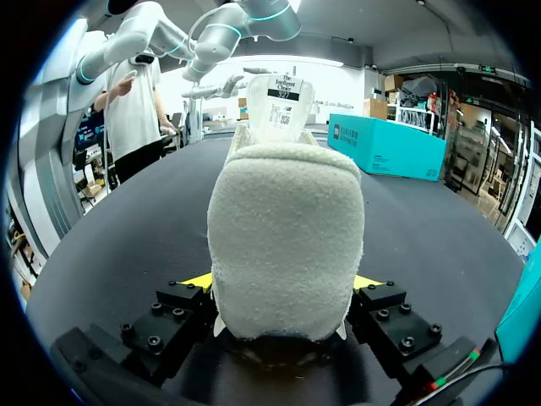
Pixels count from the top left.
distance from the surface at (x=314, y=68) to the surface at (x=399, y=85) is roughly 2.25 meters
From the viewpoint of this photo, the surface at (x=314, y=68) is 3.50 meters away.
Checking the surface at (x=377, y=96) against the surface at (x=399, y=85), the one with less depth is the surface at (x=399, y=85).
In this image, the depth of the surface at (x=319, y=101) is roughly 3.44 meters.
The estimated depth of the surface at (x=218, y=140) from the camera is 0.78 meters.
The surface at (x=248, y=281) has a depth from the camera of 0.06 meters.
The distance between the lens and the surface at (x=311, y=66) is 3.48 meters.
